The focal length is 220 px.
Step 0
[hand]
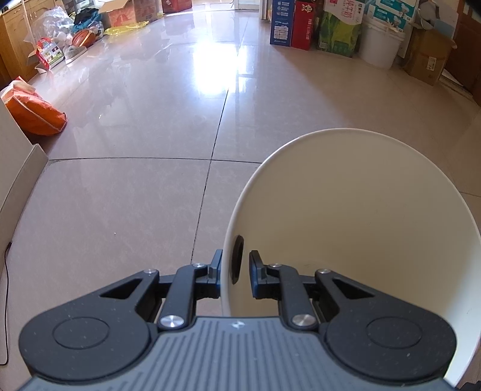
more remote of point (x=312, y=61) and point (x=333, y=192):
point (x=312, y=61)
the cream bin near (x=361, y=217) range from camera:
8.1 inches
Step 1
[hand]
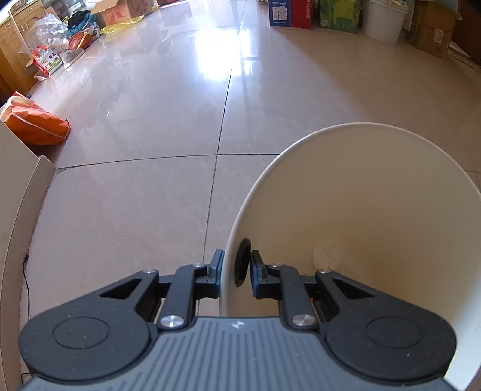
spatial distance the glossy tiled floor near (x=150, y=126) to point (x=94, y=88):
21.0 inches
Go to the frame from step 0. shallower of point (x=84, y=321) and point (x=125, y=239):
point (x=84, y=321)
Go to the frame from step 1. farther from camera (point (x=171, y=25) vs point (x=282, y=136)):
point (x=171, y=25)
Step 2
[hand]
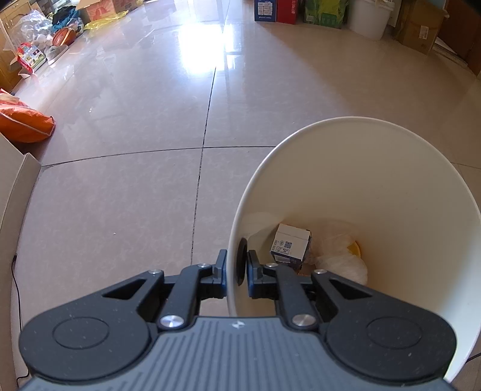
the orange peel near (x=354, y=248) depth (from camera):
9.8 inches
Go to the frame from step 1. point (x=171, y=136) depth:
20.9 inches
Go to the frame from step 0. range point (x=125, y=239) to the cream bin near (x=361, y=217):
15.9 inches
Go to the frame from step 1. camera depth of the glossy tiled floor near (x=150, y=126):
22.0 inches
